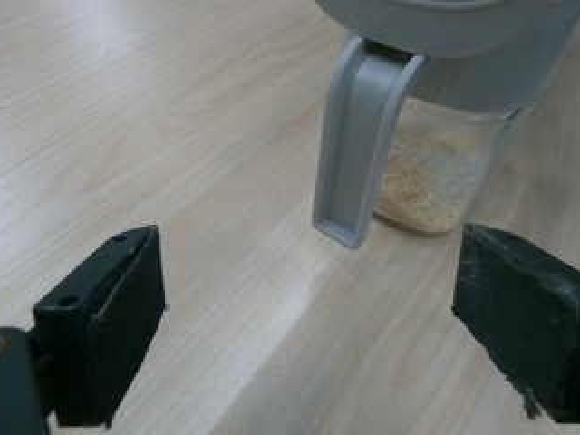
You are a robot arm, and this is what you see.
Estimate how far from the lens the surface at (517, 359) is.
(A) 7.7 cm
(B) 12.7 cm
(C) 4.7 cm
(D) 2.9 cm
(A) 7.7 cm
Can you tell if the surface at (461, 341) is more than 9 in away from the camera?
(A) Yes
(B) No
(B) No
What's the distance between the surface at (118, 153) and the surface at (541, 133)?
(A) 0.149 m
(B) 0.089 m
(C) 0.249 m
(C) 0.249 m
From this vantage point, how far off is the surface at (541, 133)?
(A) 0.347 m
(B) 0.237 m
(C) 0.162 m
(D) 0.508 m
(B) 0.237 m
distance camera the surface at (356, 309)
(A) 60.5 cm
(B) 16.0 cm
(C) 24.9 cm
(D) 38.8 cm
(B) 16.0 cm
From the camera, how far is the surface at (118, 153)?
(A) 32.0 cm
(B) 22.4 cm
(B) 22.4 cm
